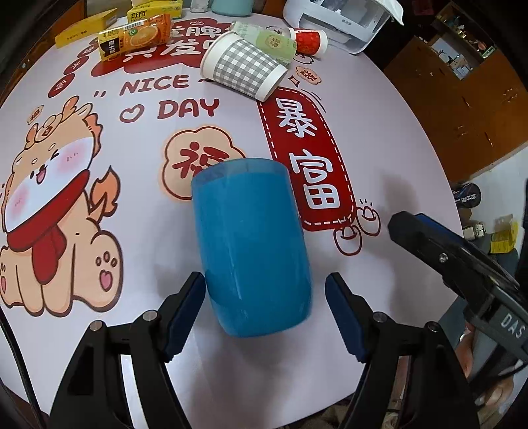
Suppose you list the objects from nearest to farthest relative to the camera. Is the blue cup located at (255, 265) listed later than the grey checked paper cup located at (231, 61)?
no
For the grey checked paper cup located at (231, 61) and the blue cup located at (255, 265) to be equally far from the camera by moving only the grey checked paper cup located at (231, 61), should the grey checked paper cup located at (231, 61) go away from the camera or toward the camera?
toward the camera
